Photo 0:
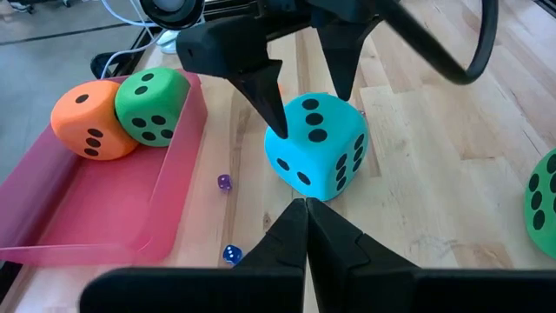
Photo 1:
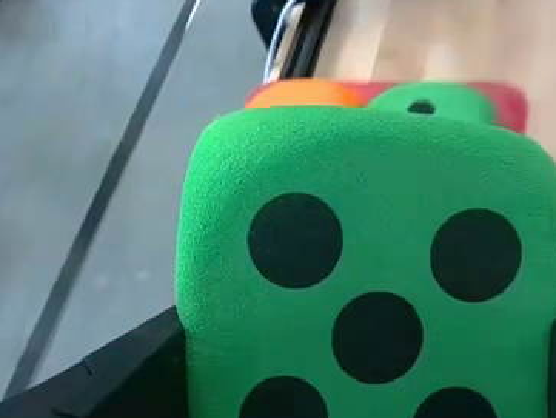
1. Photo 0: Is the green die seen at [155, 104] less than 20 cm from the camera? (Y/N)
N.
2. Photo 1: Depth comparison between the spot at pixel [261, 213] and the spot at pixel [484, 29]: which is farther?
The spot at pixel [484, 29].
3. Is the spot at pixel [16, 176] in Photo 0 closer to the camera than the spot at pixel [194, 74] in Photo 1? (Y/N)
Y.
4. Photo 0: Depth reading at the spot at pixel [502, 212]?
26.2 cm.
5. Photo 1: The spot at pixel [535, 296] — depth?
8.4 cm.
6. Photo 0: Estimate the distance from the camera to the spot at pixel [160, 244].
27.6 cm.
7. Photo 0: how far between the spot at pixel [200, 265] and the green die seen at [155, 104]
19.4 cm.
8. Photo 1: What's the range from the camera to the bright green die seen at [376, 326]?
8.6 cm.
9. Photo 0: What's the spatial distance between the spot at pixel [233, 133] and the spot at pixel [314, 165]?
17.7 cm.
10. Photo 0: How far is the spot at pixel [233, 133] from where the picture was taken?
38.7 cm.
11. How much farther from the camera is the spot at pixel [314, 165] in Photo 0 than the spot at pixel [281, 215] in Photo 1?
15.6 cm.
